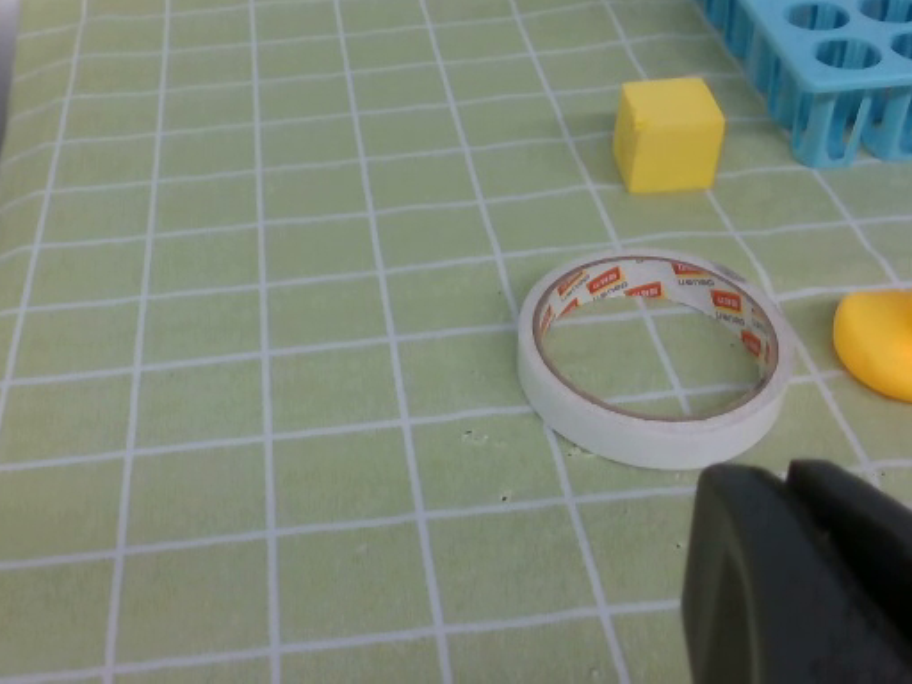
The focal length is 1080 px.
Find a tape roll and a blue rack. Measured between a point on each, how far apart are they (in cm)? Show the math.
Tape roll: at (626, 435), depth ≈ 35.5 cm
Blue rack: at (834, 56), depth ≈ 46.6 cm
Difference across the image ≈ 18.5 cm
Depth difference = 46.6 - 35.5 = 11.1 cm
Straight-line distance = √(difference across the image² + depth difference²) = √(18.5² + 11.1²) = 21.6 cm
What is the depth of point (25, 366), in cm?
41.3
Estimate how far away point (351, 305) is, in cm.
42.7
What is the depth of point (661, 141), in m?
0.453
